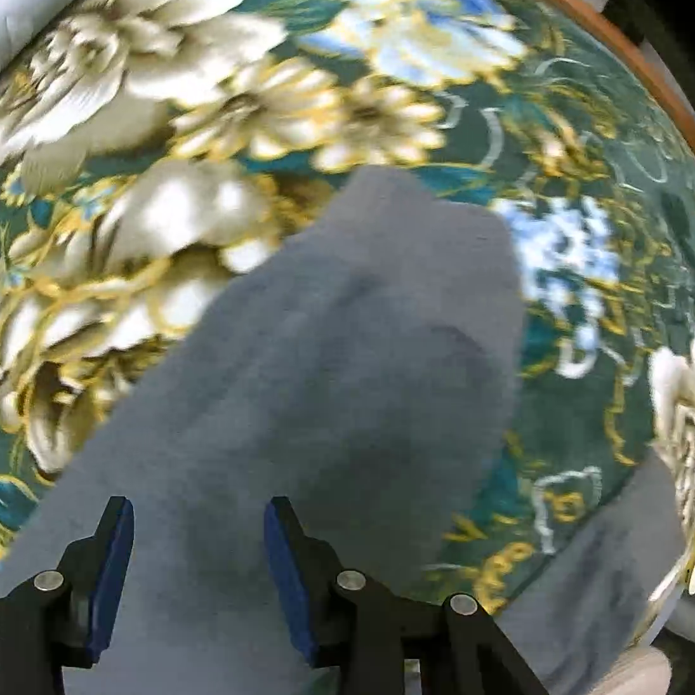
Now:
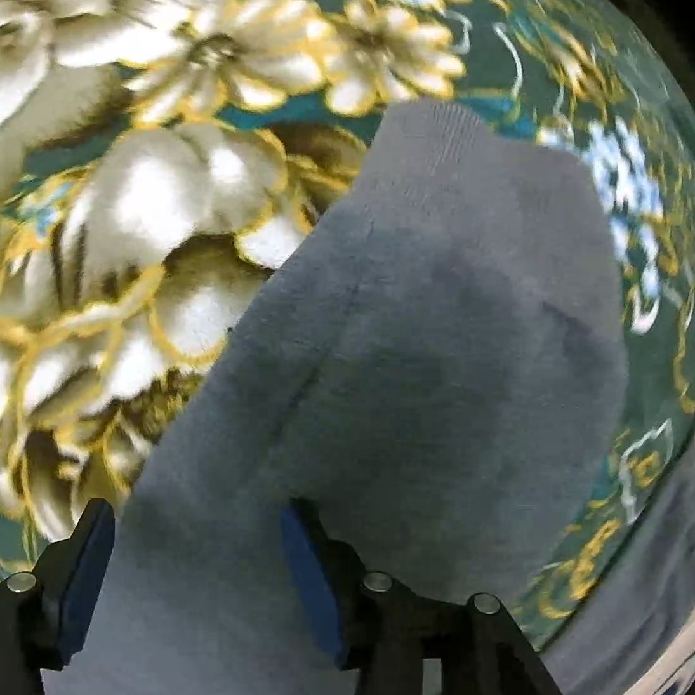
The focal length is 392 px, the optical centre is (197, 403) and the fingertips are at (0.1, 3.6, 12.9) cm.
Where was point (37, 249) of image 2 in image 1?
[80, 230]
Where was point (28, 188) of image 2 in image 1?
[84, 183]
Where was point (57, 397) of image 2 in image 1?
[69, 340]
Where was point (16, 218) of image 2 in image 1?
[70, 203]
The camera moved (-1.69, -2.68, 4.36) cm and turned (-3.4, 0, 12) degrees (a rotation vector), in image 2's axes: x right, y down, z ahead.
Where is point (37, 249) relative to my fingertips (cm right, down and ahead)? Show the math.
In image 1: (80, 230)
Lens distortion: too large to triangulate
Depth ~ 14.1 cm
Right of the camera ~ -6.5 cm
Down from the camera ~ -6.2 cm
Offset = (right, down, depth) - fingertips = (-6.5, -6.2, 14.1) - (0.1, 3.6, 12.9) = (-6.6, -9.8, 1.2) cm
Would the fingertips close on that exact spot? no
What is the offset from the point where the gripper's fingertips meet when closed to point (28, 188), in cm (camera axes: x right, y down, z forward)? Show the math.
In image 1: (84, 183)
Lens distortion: too large to triangulate
Depth ~ 13.8 cm
Right of the camera ~ -7.2 cm
Down from the camera ~ -9.2 cm
Offset = (right, down, depth) - fingertips = (-7.2, -9.2, 13.8) - (0.1, 3.6, 12.9) = (-7.3, -12.8, 0.9) cm
Would the fingertips close on that exact spot? no
